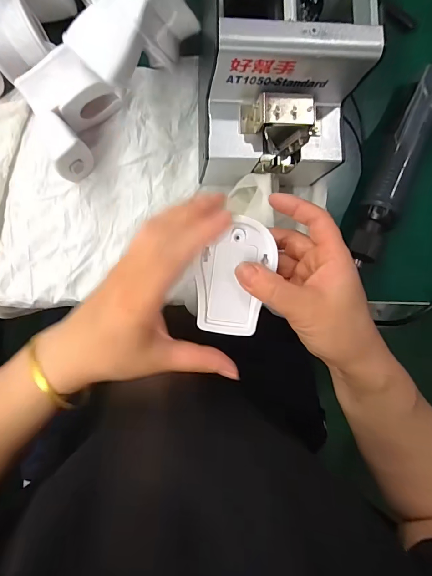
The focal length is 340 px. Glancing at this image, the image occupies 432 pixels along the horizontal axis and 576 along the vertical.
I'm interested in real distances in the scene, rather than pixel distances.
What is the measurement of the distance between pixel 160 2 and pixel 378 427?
1.303 ft

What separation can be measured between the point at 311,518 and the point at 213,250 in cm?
30.9

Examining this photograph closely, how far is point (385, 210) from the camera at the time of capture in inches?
14.07

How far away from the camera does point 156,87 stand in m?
0.350

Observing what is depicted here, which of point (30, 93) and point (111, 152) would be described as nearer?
point (30, 93)

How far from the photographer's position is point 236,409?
0.420 m

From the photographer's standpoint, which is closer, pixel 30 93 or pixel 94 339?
pixel 94 339

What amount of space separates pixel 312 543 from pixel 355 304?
10.57 inches

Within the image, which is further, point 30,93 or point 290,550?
point 290,550

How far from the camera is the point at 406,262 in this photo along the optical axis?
42.1 centimetres

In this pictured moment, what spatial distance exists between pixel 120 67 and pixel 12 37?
0.394 ft

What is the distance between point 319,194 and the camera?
1.220 ft

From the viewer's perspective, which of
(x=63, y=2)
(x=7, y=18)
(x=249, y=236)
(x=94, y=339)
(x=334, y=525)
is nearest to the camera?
(x=94, y=339)

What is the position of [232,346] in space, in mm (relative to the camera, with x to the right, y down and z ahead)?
(19, 70, 429)

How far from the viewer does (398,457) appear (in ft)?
0.994

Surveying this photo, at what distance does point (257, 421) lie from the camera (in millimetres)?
416

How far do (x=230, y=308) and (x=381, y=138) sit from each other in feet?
0.907

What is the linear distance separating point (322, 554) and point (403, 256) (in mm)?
327

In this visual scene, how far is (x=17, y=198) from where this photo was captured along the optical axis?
33.9 cm

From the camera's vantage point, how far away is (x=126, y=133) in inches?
13.93

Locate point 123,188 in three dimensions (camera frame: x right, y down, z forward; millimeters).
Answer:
(-102, -109, 356)

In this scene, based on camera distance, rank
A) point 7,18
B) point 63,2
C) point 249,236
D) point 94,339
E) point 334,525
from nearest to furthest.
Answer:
point 94,339, point 249,236, point 7,18, point 63,2, point 334,525

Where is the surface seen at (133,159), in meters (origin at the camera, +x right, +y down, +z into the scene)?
(-0.091, -0.142, 0.356)
